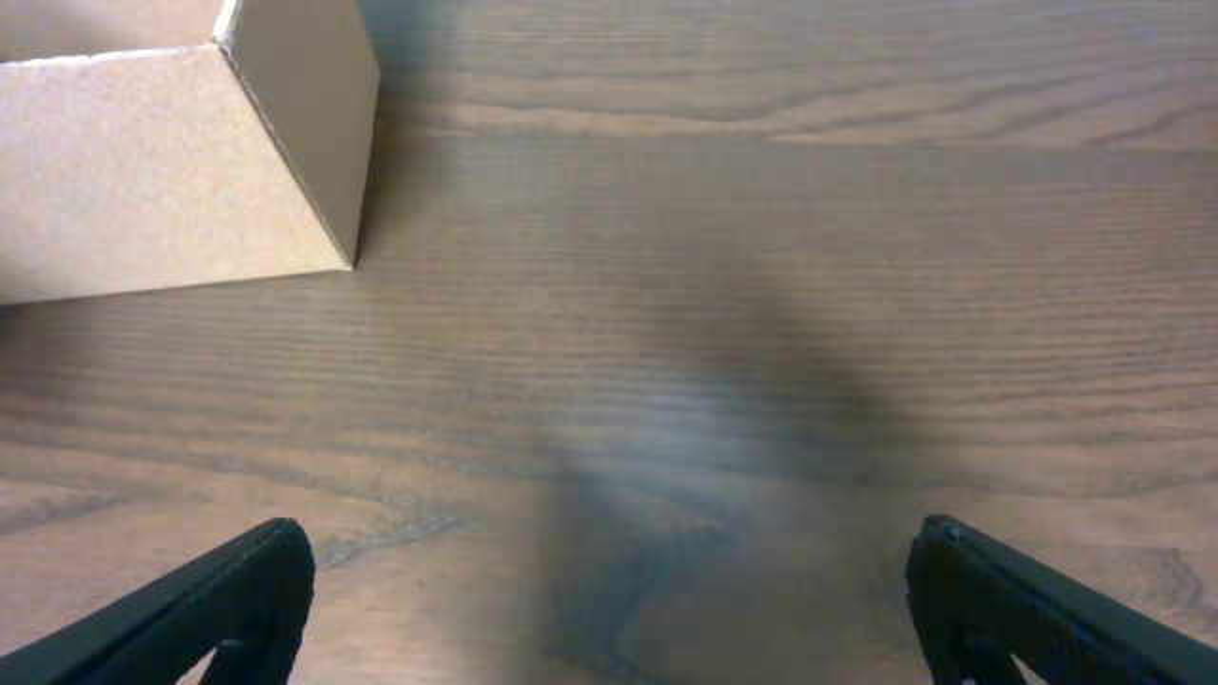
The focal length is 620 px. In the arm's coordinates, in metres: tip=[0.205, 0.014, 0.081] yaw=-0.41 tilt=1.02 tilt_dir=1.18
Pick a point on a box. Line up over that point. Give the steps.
Box: pixel (187, 136)
Going straight down, the gripper lands at: (614, 651)
Error right in the picture ≈ -0.129 m
Error up in the picture ≈ 0.133 m
Picture right, in the arm's axes = (cos(yaw), sin(yaw)) = (cos(-0.41), sin(-0.41)) = (0.917, -0.399)
Picture up, in the arm's axes = (-sin(yaw), cos(yaw)) = (0.399, 0.917)
Move = error right · picture right + error up · picture up = -0.129 · (0.917, -0.399) + 0.133 · (0.399, 0.917) = (-0.065, 0.173) m
New position = tip + move = (0.205, 0.014) + (-0.065, 0.173) = (0.140, 0.187) m
Length of the move = √((-0.065)² + 0.173²) = 0.185 m
Lined up before moving (within 0.02 m)? 0.185 ≥ 0.02, so no
